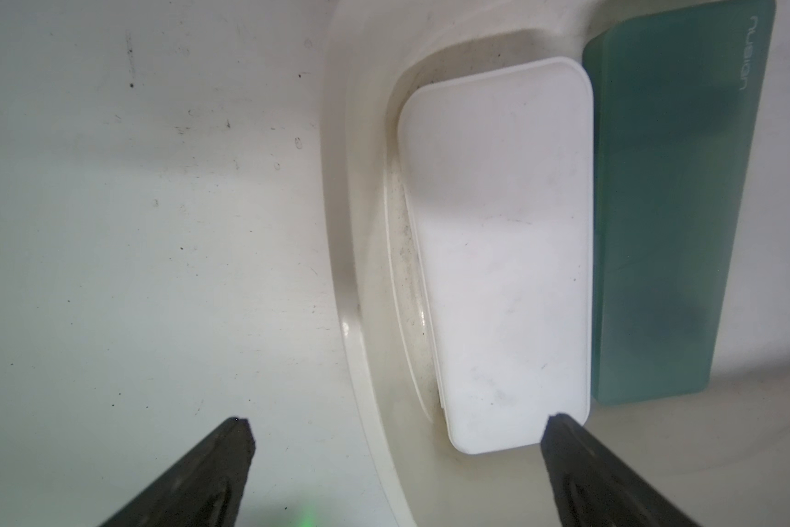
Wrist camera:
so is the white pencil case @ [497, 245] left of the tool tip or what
No

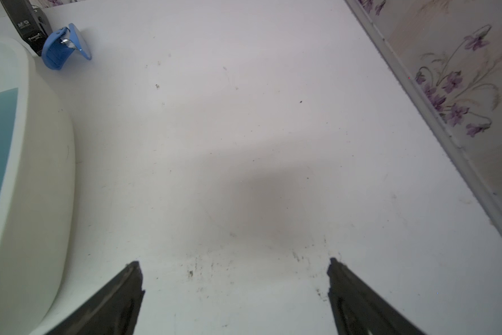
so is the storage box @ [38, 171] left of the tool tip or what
Yes

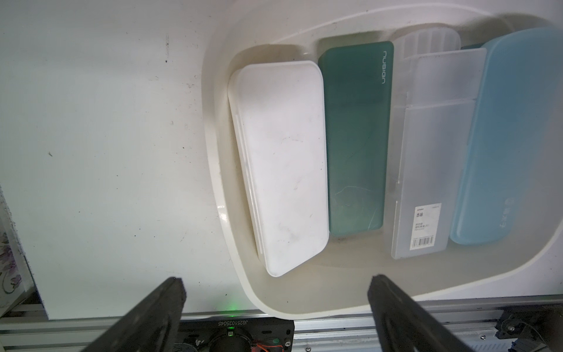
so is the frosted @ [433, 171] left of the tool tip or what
No

